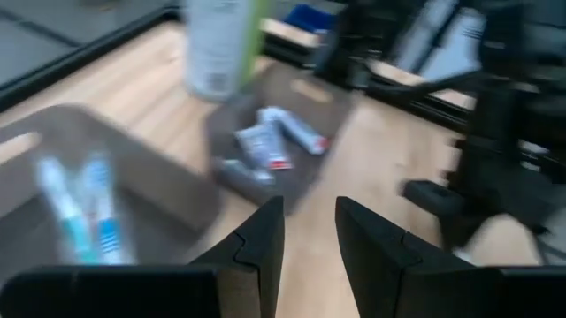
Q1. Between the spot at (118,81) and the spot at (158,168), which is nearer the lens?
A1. The spot at (158,168)

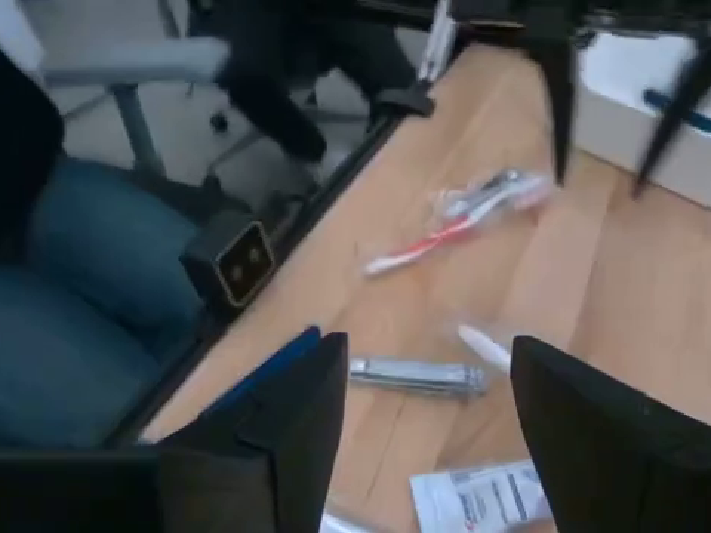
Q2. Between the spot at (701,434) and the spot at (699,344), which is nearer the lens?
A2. The spot at (701,434)

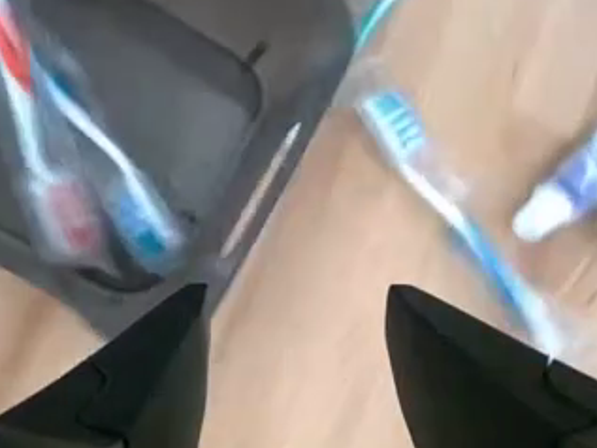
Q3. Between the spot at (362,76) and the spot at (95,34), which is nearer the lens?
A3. The spot at (95,34)

